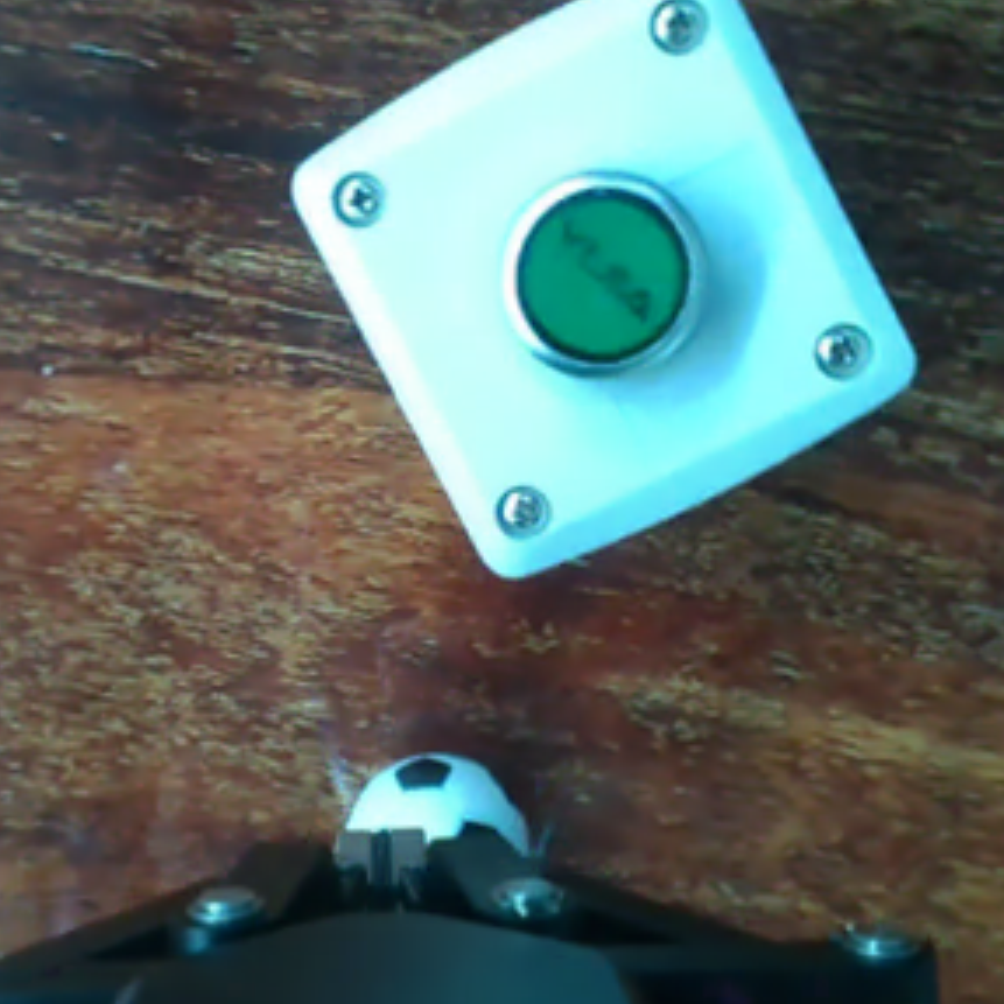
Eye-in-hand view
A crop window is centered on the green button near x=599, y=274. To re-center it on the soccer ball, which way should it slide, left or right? Left
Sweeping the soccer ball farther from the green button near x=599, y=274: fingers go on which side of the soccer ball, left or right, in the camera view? Right
